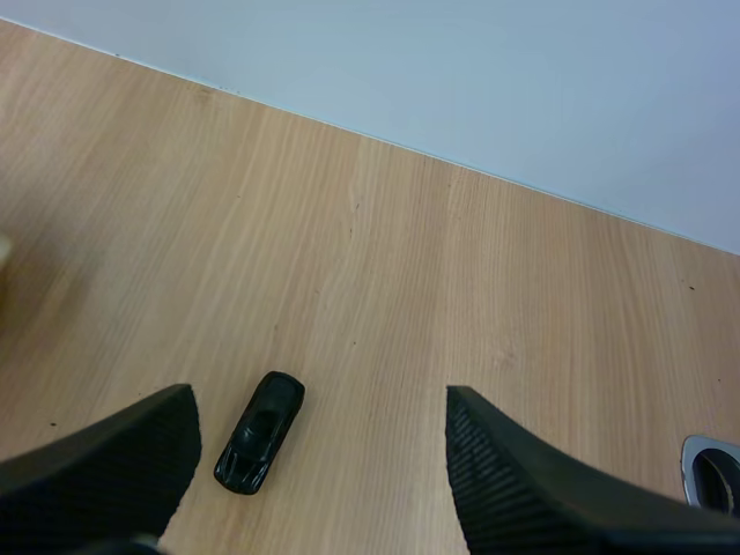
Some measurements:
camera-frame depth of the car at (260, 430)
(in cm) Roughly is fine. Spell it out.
Twenty-four centimetres.
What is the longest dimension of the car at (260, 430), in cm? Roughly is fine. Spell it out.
Seven centimetres.
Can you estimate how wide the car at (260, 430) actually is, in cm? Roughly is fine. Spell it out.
Three centimetres.
